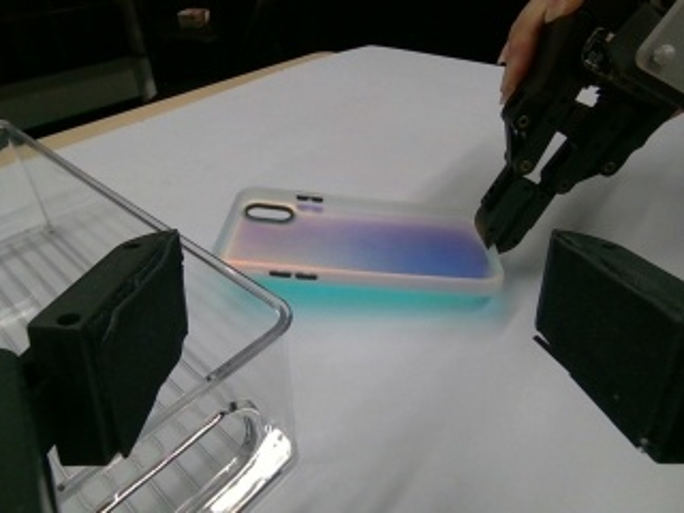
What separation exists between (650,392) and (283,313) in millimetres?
91

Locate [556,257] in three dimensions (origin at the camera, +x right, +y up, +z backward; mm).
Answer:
(44, 0, -96)

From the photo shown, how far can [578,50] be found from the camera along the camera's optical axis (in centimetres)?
20.4

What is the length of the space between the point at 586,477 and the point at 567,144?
15.9 cm

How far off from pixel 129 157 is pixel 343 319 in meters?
0.27

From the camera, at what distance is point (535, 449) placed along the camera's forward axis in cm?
18.3

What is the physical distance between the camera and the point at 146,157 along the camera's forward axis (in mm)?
401

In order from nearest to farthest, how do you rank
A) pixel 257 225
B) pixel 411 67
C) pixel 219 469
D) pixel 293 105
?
pixel 219 469 < pixel 257 225 < pixel 293 105 < pixel 411 67

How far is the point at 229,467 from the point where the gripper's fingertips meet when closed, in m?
0.09

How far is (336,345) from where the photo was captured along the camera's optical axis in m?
0.23

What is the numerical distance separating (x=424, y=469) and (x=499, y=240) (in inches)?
5.33

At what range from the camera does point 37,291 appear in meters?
0.26

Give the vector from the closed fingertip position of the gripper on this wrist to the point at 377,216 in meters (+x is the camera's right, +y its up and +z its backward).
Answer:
(0.014, 0.026, -0.172)

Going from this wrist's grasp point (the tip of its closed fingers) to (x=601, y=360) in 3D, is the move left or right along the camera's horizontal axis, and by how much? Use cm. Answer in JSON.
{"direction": "right", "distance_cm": 4.0}

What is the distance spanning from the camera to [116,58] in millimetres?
1681

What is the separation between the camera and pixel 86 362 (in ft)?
0.21

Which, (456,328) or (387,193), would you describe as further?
(387,193)

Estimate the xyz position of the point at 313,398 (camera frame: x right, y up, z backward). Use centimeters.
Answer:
(-1.3, -6.2, -20.2)

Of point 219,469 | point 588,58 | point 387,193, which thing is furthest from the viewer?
point 387,193

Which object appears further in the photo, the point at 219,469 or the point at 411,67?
the point at 411,67

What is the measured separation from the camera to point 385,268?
0.797ft

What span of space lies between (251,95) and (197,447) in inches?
18.40

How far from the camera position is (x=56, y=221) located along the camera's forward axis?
0.29m

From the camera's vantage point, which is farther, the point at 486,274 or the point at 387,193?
the point at 387,193

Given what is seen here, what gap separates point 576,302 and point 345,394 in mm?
132

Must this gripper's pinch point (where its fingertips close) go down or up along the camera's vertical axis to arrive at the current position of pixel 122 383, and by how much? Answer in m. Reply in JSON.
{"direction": "down", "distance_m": 0.018}

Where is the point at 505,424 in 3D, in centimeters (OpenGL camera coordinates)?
(6.7, -6.9, -19.2)
